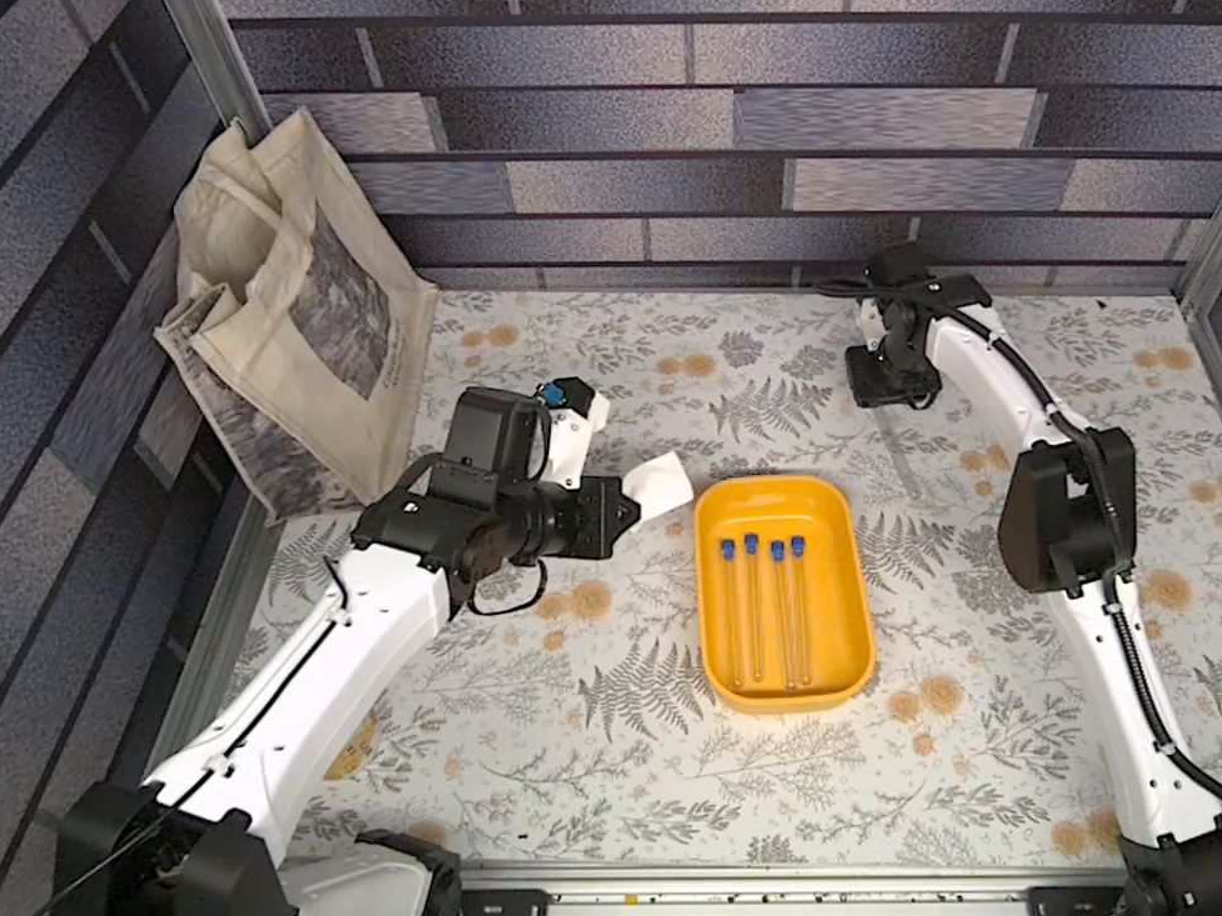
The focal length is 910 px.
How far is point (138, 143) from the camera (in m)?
0.876
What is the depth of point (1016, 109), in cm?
106.6
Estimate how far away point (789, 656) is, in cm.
90.3
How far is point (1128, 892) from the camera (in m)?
0.688
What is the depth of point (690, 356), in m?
1.171
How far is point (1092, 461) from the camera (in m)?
0.743
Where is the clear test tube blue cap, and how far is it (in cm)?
(727, 546), 98.8 cm
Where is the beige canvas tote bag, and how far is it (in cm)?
(300, 330), 92.3 cm
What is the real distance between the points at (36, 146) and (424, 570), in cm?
52.1
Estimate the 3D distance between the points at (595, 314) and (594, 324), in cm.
1.5
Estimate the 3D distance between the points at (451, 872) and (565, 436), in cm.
34.3
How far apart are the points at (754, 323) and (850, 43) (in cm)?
37.6
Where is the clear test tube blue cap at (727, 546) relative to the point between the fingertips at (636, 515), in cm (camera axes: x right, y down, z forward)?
8.5, 5.9, 16.5
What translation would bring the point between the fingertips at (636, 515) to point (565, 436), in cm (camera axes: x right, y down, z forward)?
-5.3, -7.6, -7.3
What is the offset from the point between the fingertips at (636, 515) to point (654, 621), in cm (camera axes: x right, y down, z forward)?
0.8, 12.7, 11.3
